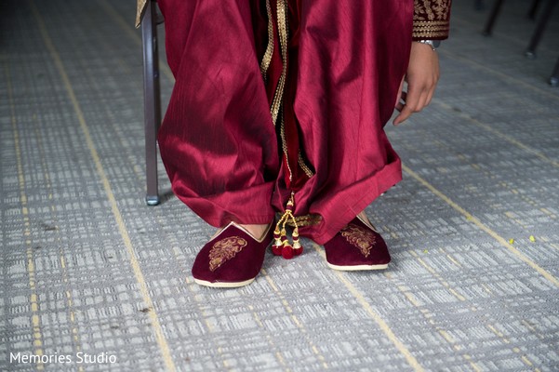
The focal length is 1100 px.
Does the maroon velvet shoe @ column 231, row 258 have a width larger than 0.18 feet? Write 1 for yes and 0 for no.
1
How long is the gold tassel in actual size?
It's 0.4 feet long.
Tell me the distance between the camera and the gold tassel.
Close to 6.4 feet.
